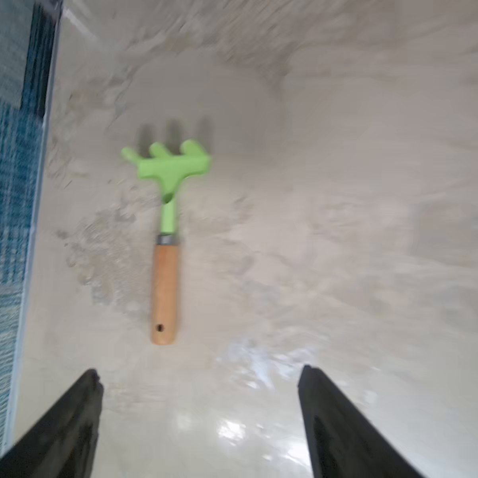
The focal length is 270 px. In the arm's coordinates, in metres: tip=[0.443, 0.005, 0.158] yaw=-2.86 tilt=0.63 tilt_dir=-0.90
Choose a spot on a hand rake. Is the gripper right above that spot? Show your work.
Hand rake: pixel (165, 247)
Spot straight below the gripper: (250, 311)
Gap right in the picture ≈ -0.073 m
Gap up in the picture ≈ 0.053 m
Picture right, in the arm's axes = (cos(yaw), sin(yaw)) = (cos(-2.86), sin(-2.86)) = (-0.961, -0.278)
Picture up, in the arm's axes = (-sin(yaw), cos(yaw)) = (0.278, -0.961)
Move = gap right × picture right + gap up × picture up = -0.073 × (-0.961, -0.278) + 0.053 × (0.278, -0.961) = (0.085, -0.031) m
Goal = tip + move = (0.443, 0.005) + (0.085, -0.031) = (0.528, -0.026) m
Length of the move = √(0.085² + (-0.031)²) = 0.090 m
Lined up (within 0.02 m)? 0.090 ≥ 0.02, so no
